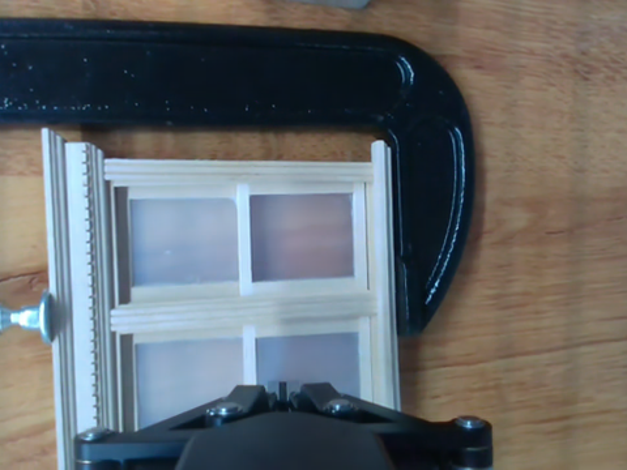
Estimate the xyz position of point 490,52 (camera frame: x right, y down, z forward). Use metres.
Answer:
(0.088, -0.091, 0.299)

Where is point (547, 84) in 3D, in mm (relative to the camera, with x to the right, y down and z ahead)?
(120, -77, 307)

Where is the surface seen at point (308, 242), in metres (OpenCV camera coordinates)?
(-0.002, 0.003, 0.277)

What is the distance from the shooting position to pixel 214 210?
26.7 centimetres

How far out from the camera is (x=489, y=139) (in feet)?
0.986

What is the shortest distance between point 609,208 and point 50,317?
278 millimetres

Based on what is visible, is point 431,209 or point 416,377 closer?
point 431,209

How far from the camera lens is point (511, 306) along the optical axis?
307mm

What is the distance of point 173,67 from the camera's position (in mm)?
254

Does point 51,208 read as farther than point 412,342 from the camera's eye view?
No

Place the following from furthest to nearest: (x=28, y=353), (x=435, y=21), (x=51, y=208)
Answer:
(x=435, y=21) > (x=28, y=353) > (x=51, y=208)

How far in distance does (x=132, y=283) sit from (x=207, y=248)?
0.118 ft

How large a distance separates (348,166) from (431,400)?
126 mm

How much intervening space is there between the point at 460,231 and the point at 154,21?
168mm

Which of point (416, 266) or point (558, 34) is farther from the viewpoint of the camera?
point (558, 34)

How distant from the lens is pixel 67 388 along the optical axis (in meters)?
0.241

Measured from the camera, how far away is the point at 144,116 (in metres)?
0.252

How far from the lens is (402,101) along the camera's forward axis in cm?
27.5

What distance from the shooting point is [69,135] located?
25.6 centimetres

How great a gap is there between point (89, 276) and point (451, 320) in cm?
17.4

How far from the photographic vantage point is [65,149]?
23.7cm

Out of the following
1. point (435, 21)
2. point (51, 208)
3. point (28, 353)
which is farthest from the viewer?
point (435, 21)

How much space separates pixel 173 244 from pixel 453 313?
14.3cm
